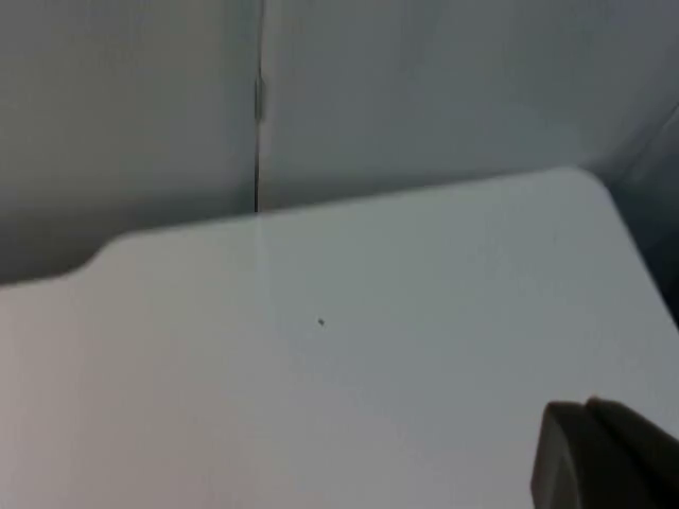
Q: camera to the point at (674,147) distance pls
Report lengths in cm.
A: The depth is 74.7 cm.
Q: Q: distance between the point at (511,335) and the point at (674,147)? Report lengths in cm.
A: Close to 32.3 cm.
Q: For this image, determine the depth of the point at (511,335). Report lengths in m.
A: It's roughly 0.624 m from the lens.
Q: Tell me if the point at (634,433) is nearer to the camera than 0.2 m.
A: Yes.
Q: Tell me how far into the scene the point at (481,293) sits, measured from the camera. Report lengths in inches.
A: Looks like 25.5 in.
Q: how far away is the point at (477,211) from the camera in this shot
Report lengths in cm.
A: Close to 70.4 cm.
